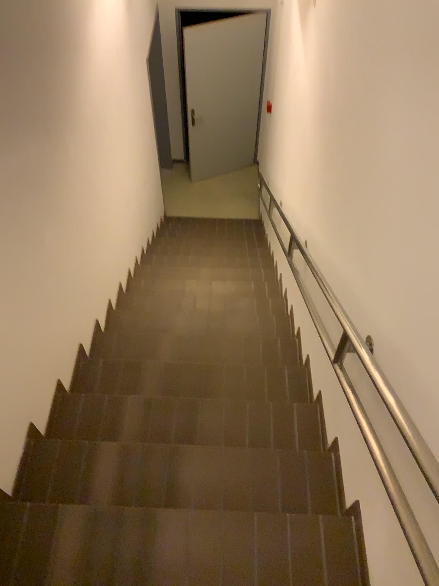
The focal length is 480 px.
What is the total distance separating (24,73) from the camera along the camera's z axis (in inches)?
67.6

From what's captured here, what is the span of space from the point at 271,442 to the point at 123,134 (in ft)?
7.79

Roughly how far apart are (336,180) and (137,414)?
1.32 meters

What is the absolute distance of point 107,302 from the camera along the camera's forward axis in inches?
122

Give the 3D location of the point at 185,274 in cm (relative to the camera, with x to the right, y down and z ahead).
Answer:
(-28, -15, 390)

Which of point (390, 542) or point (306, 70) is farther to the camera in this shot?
point (306, 70)

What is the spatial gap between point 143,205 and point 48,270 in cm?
233

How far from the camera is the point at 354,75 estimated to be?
1.72 metres

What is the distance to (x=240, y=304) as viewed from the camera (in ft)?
11.1

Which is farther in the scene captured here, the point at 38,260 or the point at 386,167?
the point at 38,260

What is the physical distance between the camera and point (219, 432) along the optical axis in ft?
6.79

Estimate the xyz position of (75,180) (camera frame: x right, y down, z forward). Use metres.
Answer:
(-0.70, -0.54, 2.35)

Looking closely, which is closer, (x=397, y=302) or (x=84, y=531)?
(x=397, y=302)

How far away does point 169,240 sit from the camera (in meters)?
4.80

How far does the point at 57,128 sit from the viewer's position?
2.07 m

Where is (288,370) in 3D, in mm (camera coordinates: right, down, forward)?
(365, 413, 2582)

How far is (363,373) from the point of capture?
1584mm

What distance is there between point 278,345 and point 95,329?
1.07 meters

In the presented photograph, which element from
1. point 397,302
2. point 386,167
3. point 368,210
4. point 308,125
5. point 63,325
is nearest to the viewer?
point 397,302

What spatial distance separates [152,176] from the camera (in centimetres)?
469

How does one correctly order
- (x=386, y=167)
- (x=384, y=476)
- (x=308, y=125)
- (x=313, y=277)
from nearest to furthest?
(x=384, y=476)
(x=386, y=167)
(x=313, y=277)
(x=308, y=125)

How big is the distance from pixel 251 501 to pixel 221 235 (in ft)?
11.4

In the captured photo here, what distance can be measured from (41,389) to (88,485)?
431mm
